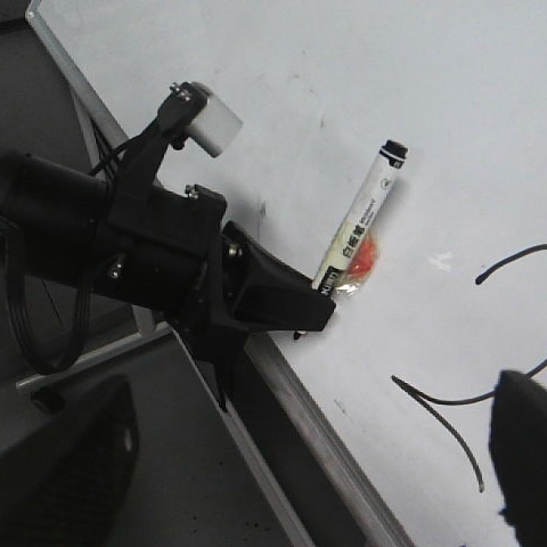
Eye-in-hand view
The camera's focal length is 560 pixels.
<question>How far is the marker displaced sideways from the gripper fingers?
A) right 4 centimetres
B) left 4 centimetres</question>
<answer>A)</answer>
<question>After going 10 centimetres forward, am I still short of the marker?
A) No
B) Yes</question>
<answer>B)</answer>
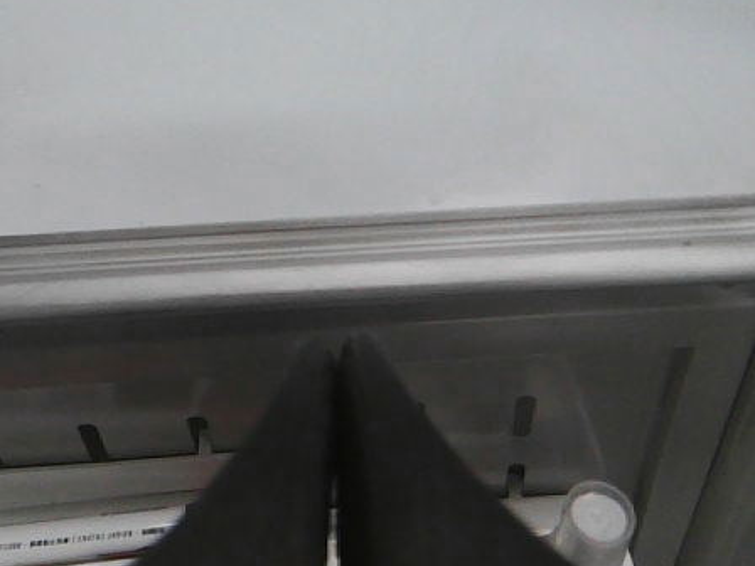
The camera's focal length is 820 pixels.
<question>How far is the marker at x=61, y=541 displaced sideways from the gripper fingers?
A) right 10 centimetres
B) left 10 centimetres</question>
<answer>B)</answer>
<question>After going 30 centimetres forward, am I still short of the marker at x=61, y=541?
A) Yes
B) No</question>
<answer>B)</answer>
